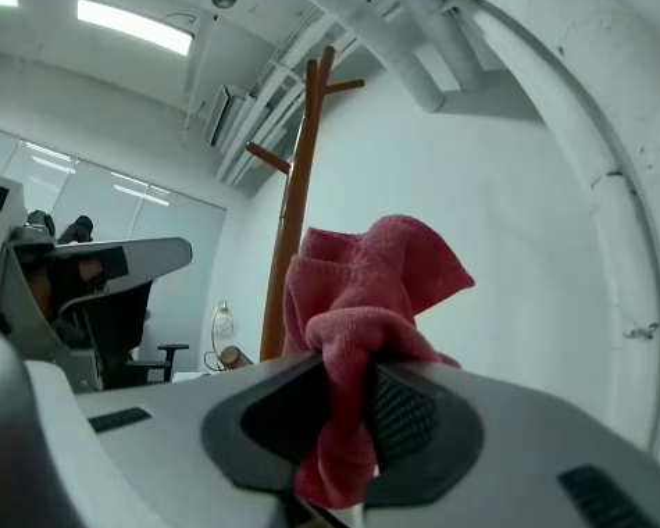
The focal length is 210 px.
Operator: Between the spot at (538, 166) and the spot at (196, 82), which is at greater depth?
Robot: The spot at (196, 82)
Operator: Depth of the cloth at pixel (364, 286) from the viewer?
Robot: About 10.2 cm
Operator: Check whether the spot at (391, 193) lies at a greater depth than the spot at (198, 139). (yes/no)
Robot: No
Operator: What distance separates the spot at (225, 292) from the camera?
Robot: About 179.6 cm
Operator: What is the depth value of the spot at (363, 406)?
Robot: About 9.2 cm
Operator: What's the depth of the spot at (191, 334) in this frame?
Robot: About 161.6 cm
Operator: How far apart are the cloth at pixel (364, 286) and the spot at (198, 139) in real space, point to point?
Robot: About 234.8 cm
